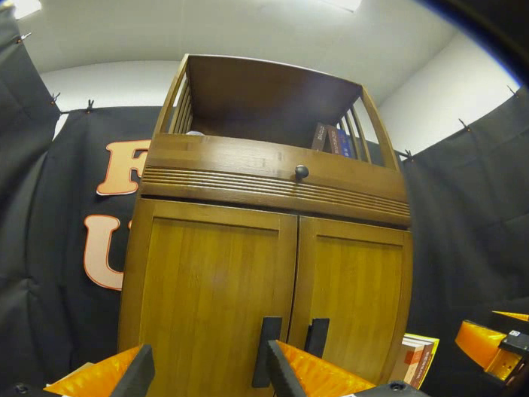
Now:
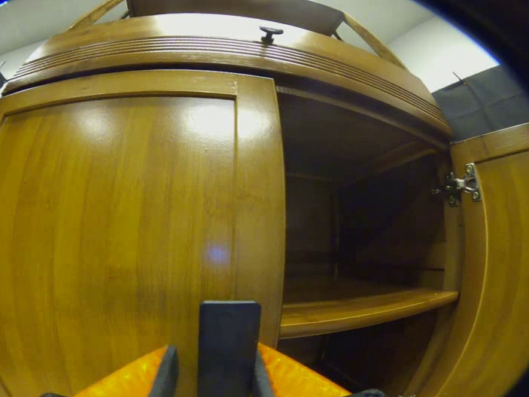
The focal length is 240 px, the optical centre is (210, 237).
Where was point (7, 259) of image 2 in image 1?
[172, 298]
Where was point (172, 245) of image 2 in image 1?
[255, 295]
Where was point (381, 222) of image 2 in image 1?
hidden
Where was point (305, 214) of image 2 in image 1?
hidden
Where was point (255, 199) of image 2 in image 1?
[285, 279]
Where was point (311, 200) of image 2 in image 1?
hidden
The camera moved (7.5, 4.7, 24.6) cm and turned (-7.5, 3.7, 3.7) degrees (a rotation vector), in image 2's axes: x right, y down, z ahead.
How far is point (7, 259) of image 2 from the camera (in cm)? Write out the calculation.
Same point in image 1: (172, 298)
Lens distortion: too large to triangulate
Estimated depth ≈ 13.5 cm
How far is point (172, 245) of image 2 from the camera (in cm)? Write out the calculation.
Same point in image 1: (255, 295)
Lens distortion: too large to triangulate
Estimated depth ≈ 14.1 cm
